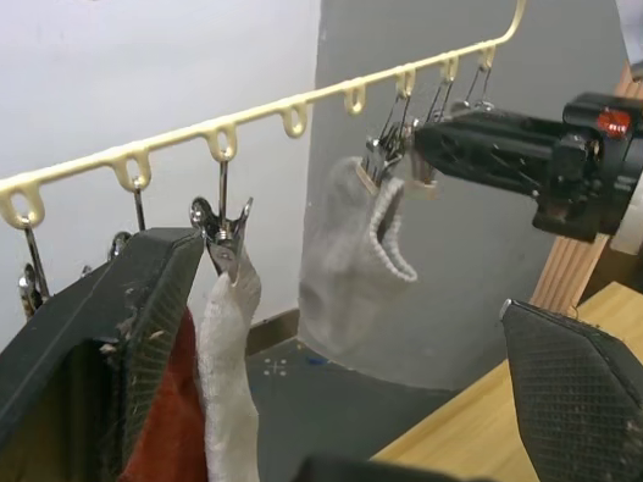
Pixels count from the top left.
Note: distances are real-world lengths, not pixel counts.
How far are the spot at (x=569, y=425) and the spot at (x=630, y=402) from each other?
0.5 in
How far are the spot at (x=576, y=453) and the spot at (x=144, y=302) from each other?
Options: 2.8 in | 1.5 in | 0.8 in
2.8 in
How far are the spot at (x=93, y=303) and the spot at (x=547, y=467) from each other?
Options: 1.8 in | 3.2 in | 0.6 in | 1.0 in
3.2 in
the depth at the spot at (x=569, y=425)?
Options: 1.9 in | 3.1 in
3.1 in
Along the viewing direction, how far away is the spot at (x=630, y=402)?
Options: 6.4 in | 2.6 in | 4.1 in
2.6 in
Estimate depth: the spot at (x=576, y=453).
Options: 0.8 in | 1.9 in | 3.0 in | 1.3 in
3.0 in
